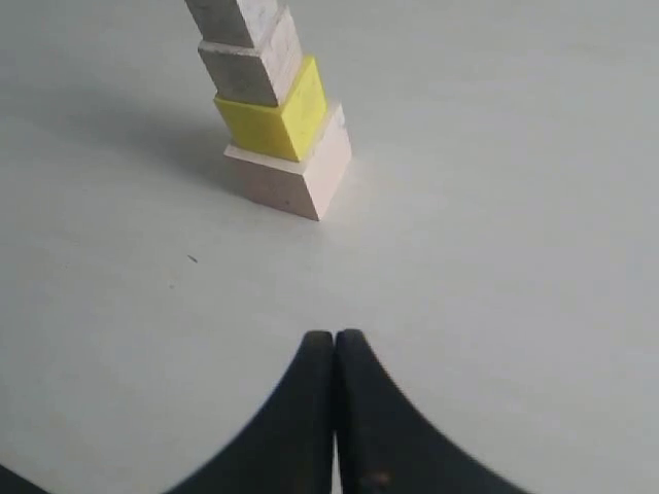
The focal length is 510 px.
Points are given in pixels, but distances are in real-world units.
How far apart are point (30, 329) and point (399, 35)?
1.611ft

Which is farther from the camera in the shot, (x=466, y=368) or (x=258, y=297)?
(x=258, y=297)

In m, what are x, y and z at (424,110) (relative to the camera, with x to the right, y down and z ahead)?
(0.101, -0.119, 0.527)

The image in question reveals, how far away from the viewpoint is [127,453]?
0.410 m

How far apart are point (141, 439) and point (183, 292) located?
12.6 cm

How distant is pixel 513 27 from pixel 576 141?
0.540 feet

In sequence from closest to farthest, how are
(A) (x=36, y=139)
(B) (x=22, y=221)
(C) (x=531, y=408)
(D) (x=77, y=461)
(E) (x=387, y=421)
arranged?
(E) (x=387, y=421), (C) (x=531, y=408), (D) (x=77, y=461), (B) (x=22, y=221), (A) (x=36, y=139)

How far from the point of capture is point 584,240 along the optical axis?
0.432 m

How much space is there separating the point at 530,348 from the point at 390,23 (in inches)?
15.66

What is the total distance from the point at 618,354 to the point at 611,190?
0.146m

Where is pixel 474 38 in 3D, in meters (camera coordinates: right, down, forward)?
(0.162, -0.207, 0.564)

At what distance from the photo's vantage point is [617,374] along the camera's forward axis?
0.378 meters

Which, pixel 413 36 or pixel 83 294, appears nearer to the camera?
pixel 83 294

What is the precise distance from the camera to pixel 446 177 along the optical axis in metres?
0.484

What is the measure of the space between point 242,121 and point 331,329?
187 millimetres

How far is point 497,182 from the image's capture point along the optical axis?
1.547 ft

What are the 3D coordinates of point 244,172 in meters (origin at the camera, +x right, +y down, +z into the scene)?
(-0.075, -0.048, 0.457)

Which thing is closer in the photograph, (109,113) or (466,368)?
(466,368)

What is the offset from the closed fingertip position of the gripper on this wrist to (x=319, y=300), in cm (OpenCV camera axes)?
(-0.9, 3.2, 32.5)

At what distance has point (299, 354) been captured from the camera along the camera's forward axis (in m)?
0.103

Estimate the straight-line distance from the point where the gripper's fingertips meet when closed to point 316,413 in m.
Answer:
0.039

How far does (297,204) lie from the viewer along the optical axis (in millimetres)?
470

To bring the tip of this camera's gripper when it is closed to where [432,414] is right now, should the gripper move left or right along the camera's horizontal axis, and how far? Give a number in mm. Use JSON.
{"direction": "right", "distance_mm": 78}

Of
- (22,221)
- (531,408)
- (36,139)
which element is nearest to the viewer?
(531,408)

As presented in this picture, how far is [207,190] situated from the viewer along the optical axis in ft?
1.716

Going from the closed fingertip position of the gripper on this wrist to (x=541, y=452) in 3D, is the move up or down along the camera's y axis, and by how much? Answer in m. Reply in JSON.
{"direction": "down", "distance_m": 0.127}

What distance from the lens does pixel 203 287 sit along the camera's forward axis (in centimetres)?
47.0
